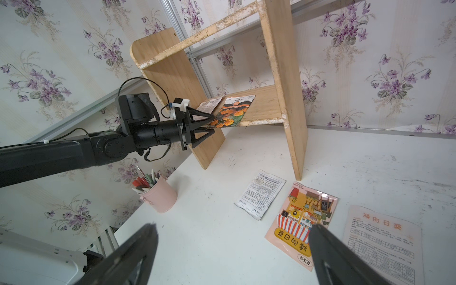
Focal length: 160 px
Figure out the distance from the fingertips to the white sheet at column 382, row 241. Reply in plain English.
Distance is 39.6 centimeters.
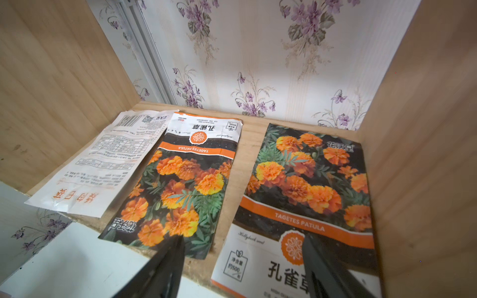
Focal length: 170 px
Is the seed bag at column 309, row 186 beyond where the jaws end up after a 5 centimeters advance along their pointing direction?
Yes
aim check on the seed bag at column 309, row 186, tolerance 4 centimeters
No
